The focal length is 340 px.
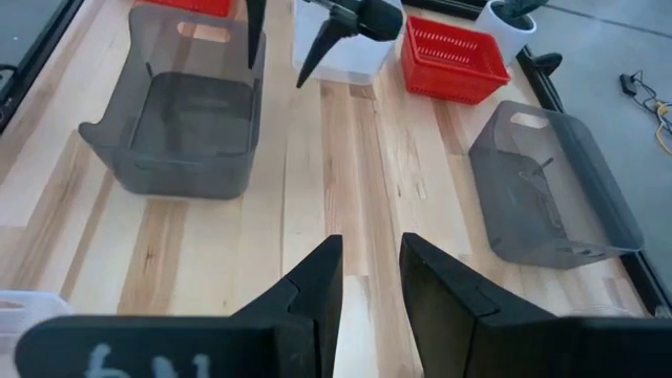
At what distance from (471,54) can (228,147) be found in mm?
441

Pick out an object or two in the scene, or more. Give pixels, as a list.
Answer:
- red basket (453, 58)

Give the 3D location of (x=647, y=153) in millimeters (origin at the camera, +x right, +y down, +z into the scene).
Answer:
(2097, -248, 2295)

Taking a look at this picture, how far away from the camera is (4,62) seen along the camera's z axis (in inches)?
14.93

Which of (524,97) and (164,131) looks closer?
(164,131)

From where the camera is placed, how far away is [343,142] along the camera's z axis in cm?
44.6

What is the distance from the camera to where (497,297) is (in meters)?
0.065

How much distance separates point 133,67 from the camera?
368 mm

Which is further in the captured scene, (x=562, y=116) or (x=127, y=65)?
(x=562, y=116)

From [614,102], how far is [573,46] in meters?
0.642

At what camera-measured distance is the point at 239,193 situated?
1.188 ft

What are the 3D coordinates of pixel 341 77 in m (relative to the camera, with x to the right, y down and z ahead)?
(0.004, -0.166, 0.500)

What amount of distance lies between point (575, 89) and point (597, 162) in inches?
103.04

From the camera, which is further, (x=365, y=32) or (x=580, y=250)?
(x=580, y=250)

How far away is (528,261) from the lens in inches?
15.88

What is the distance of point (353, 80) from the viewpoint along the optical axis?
1.668 ft

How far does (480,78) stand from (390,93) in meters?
0.133

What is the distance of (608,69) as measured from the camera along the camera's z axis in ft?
9.187
